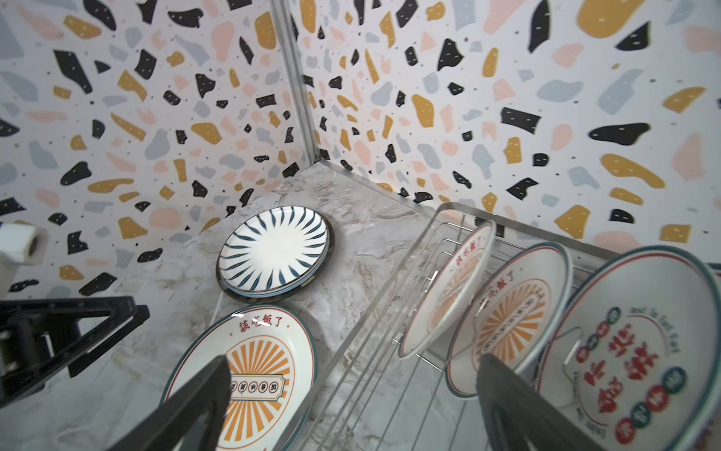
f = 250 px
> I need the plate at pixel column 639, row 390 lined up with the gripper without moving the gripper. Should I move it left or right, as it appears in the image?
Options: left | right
left
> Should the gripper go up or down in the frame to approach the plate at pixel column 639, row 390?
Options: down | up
down
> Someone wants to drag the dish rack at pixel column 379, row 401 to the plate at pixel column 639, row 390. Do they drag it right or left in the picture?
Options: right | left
right
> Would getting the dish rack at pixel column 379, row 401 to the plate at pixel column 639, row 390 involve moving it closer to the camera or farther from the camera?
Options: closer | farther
closer
